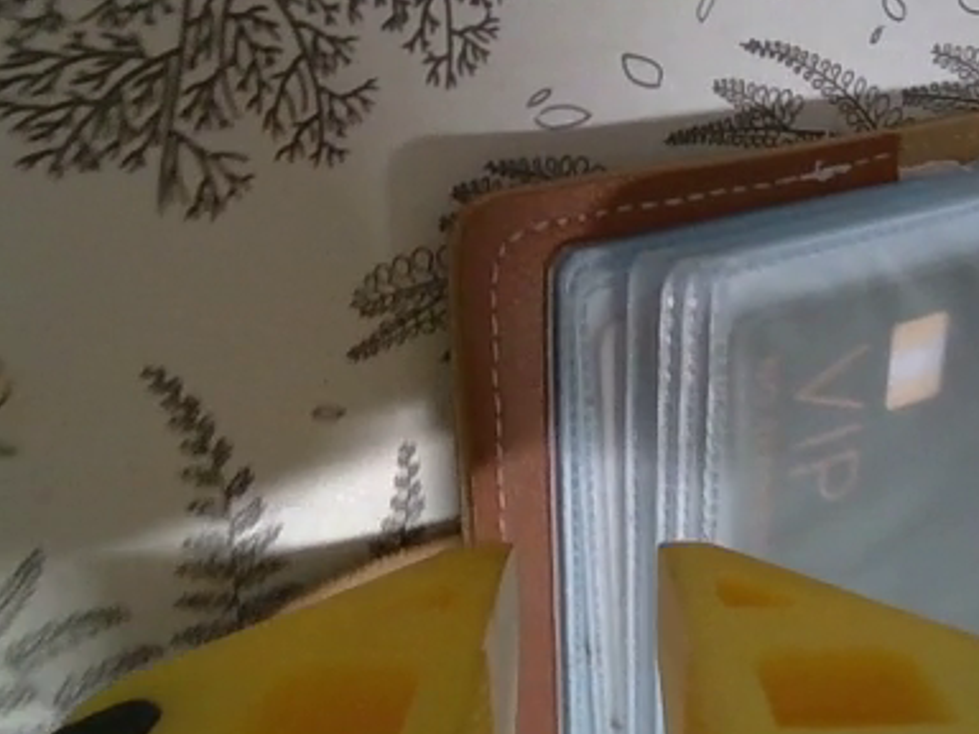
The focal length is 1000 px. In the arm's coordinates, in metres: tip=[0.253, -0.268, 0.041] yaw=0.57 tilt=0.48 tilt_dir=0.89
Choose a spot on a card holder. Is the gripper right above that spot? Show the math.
Card holder: at (503, 378)
Where the gripper would land: (529, 512)
Error right in the image ≈ -0.001 m
Error up in the image ≈ 0.015 m
Image right, in the arm's axes = (cos(yaw), sin(yaw)) = (cos(0.57), sin(0.57)) = (0.842, 0.540)
Image up, in the arm's axes = (-sin(yaw), cos(yaw)) = (-0.540, 0.842)
Move = error right * image right + error up * image up = -0.001 * (0.842, 0.540) + 0.015 * (-0.540, 0.842) = (-0.009, 0.012) m
Target = tip + move = (0.253, -0.268) + (-0.009, 0.012) = (0.244, -0.256) m
Length of the move = sqrt((-0.009)^2 + 0.012^2) = 0.015 m
Lined up (within 0.02 m)? 0.015 < 0.02, so yes
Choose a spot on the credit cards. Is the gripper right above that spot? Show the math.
Credit cards: at (893, 426)
Where the gripper would land: (529, 512)
Error right in the image ≈ 0.043 m
Error up in the image ≈ 0.002 m
Image right, in the arm's axes = (cos(yaw), sin(yaw)) = (cos(0.57), sin(0.57)) = (0.842, 0.540)
Image up, in the arm's axes = (-sin(yaw), cos(yaw)) = (-0.540, 0.842)
Move = error right * image right + error up * image up = 0.043 * (0.842, 0.540) + 0.002 * (-0.540, 0.842) = (0.035, 0.025) m
Target = tip + move = (0.253, -0.268) + (0.035, 0.025) = (0.288, -0.243) m
Length of the move = sqrt(0.035^2 + 0.025^2) = 0.043 m
Lined up (within 0.02 m)? 0.043 >= 0.02, so no
